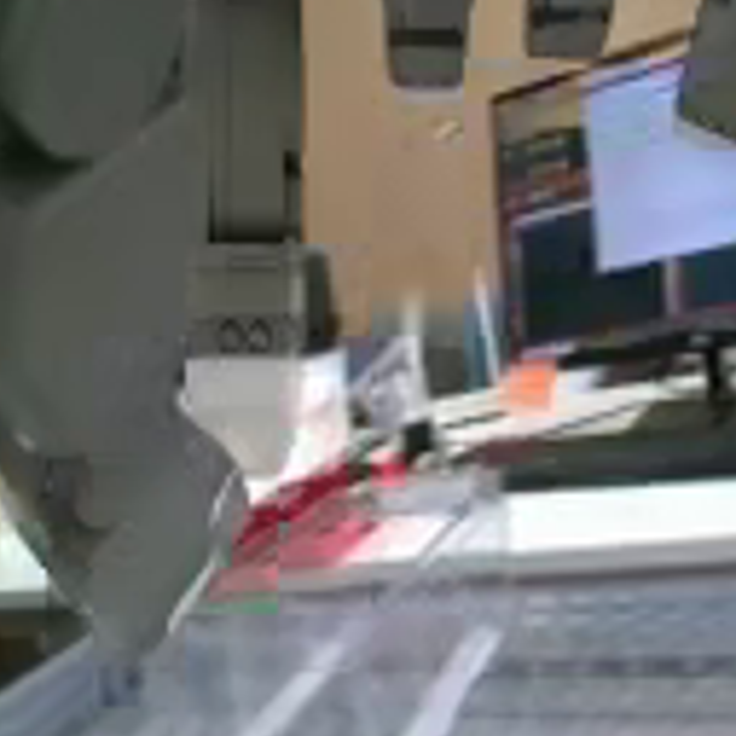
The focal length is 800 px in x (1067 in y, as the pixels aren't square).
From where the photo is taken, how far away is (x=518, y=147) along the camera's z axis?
3.823 feet

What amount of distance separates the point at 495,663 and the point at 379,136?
268.0cm

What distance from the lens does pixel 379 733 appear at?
0.321 m

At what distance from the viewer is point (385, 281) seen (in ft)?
9.807

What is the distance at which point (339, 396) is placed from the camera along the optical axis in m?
1.498

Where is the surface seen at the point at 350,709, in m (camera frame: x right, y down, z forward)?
(-0.007, 0.100, 0.312)

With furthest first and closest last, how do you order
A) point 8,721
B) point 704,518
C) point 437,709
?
1. point 704,518
2. point 8,721
3. point 437,709

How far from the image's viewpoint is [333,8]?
3016 millimetres

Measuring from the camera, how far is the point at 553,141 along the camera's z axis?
1135mm

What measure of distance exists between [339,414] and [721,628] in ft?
3.710

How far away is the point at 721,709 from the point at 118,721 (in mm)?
299

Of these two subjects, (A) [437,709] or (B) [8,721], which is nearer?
(A) [437,709]

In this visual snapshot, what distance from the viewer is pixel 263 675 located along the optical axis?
32.8cm

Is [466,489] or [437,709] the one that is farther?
[466,489]

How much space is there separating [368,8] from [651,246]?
212.8cm

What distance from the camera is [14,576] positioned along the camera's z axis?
1.037 metres

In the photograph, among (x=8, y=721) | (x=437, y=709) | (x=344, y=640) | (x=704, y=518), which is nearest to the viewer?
(x=344, y=640)

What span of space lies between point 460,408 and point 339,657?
1.210m

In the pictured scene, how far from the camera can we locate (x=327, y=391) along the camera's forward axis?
57.99 inches

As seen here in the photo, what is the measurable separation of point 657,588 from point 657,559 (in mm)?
285

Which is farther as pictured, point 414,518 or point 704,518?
point 704,518

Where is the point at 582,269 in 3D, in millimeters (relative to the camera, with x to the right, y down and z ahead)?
(301, -105, 1110)

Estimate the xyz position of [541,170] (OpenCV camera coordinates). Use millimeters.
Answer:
(252, -216, 1145)
